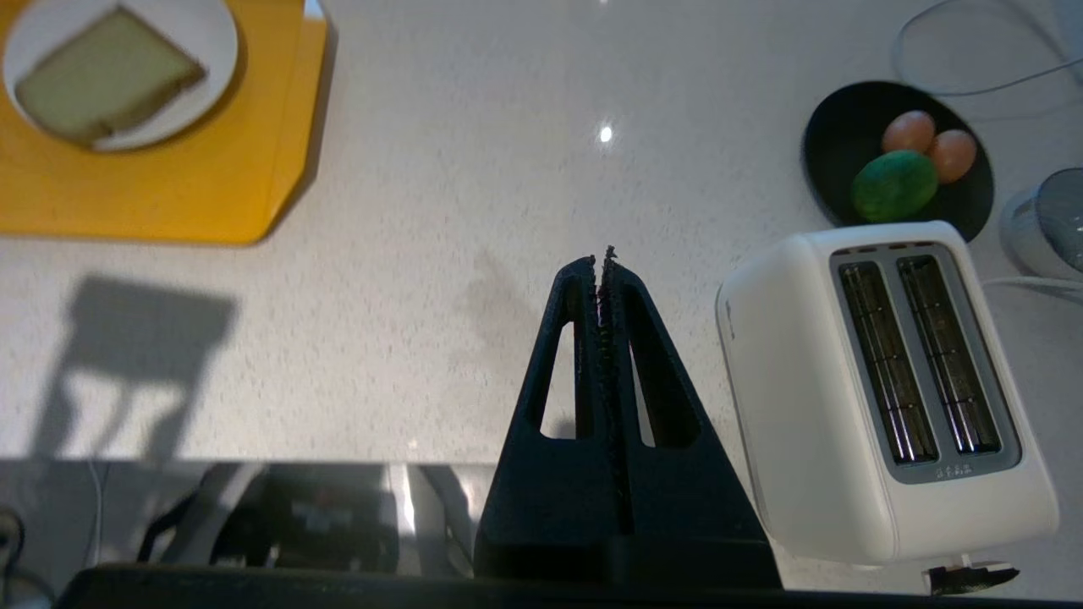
**Question:** If a hook dragged the toaster horizontally until it reached the nearer side edge of the picture, would it move right or left? Format: JSON
**Answer:** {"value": "right"}

**Question:** To move the toaster off the picture by the shortest route, should it be slid left or right? Format: JSON
**Answer:** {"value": "right"}

